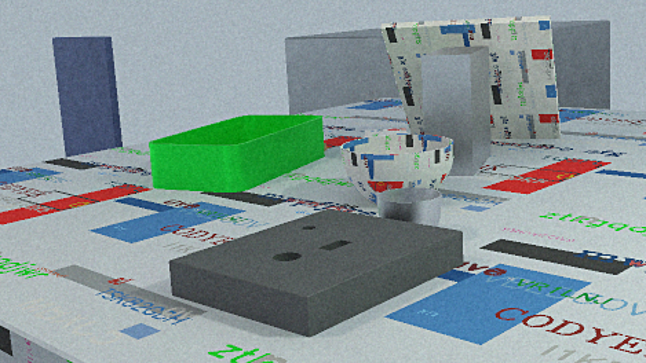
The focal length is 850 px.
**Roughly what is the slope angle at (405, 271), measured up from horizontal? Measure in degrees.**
approx. 90 degrees

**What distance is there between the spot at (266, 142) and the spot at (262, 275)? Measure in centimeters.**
approx. 37 cm

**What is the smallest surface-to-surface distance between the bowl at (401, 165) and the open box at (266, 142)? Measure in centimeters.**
approx. 11 cm

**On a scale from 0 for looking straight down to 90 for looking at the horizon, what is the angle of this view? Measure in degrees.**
approx. 78 degrees

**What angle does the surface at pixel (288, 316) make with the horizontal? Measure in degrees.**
approx. 90 degrees

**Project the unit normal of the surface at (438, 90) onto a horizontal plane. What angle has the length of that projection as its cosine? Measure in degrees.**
approx. 0 degrees

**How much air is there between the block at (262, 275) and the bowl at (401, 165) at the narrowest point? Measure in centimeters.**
approx. 8 cm

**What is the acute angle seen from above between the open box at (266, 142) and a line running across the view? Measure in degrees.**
approx. 64 degrees

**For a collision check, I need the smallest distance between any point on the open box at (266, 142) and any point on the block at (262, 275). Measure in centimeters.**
approx. 20 cm

